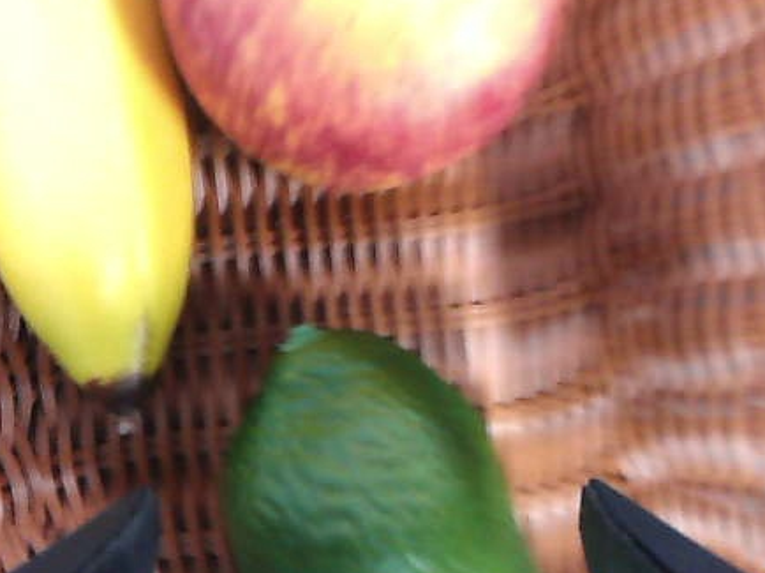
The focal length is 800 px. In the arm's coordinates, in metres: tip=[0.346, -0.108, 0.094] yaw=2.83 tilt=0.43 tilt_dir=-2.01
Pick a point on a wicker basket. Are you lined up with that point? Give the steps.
Wicker basket: at (677, 297)
Spot straight below the gripper: (376, 498)
Error right in the picture ≈ 0.064 m
Error up in the picture ≈ 0.036 m
Picture right, in the arm's axes = (cos(yaw), sin(yaw)) = (cos(2.83), sin(2.83)) = (-0.952, 0.307)
Picture up, in the arm's axes = (-sin(yaw), cos(yaw)) = (-0.307, -0.952)
Move = error right * picture right + error up * picture up = 0.064 * (-0.952, 0.307) + 0.036 * (-0.307, -0.952) = (-0.072, -0.015) m
Goal = tip + move = (0.346, -0.108) + (-0.072, -0.015) = (0.274, -0.123) m
Distance to move = sqrt((-0.072)^2 + (-0.015)^2) = 0.074 m
Lined up (within 0.02 m)? 0.074 >= 0.02, so no
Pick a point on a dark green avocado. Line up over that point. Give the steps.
Dark green avocado: at (385, 550)
Spot straight below the gripper: (376, 498)
Error right in the picture ≈ 0.001 m
Error up in the picture ≈ -0.008 m
Picture right, in the arm's axes = (cos(yaw), sin(yaw)) = (cos(2.83), sin(2.83)) = (-0.952, 0.307)
Picture up, in the arm's axes = (-sin(yaw), cos(yaw)) = (-0.307, -0.952)
Move = error right * picture right + error up * picture up = 0.001 * (-0.952, 0.307) + (-0.008) * (-0.307, -0.952) = (0.002, 0.008) m
Goal = tip + move = (0.346, -0.108) + (0.002, 0.008) = (0.348, -0.100) m
Distance to move = sqrt(0.002^2 + 0.008^2) = 0.008 m
Lined up before the move (within 0.02 m)? 0.008 < 0.02, so yes
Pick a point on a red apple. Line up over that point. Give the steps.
Red apple: at (360, 23)
Spot straight below the gripper: (376, 498)
Error right in the picture ≈ -0.003 m
Error up in the picture ≈ 0.072 m
Picture right, in the arm's axes = (cos(yaw), sin(yaw)) = (cos(2.83), sin(2.83)) = (-0.952, 0.307)
Picture up, in the arm's axes = (-sin(yaw), cos(yaw)) = (-0.307, -0.952)
Move = error right * picture right + error up * picture up = -0.003 * (-0.952, 0.307) + 0.072 * (-0.307, -0.952) = (-0.019, -0.069) m
Goal = tip + move = (0.346, -0.108) + (-0.019, -0.069) = (0.327, -0.177) m
Distance to move = sqrt((-0.019)^2 + (-0.069)^2) = 0.072 m
Lined up before the move (within 0.02 m)? 0.072 >= 0.02, so no
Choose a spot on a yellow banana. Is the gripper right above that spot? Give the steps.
Yellow banana: at (59, 120)
Spot straight below the gripper: (376, 498)
Error right in the picture ≈ -0.054 m
Error up in the picture ≈ 0.064 m
Picture right, in the arm's axes = (cos(yaw), sin(yaw)) = (cos(2.83), sin(2.83)) = (-0.952, 0.307)
Picture up, in the arm's axes = (-sin(yaw), cos(yaw)) = (-0.307, -0.952)
Move = error right * picture right + error up * picture up = -0.054 * (-0.952, 0.307) + 0.064 * (-0.307, -0.952) = (0.032, -0.078) m
Goal = tip + move = (0.346, -0.108) + (0.032, -0.078) = (0.378, -0.186) m
Distance to move = sqrt(0.032^2 + (-0.078)^2) = 0.084 m
Lined up (within 0.02 m)? 0.084 >= 0.02, so no
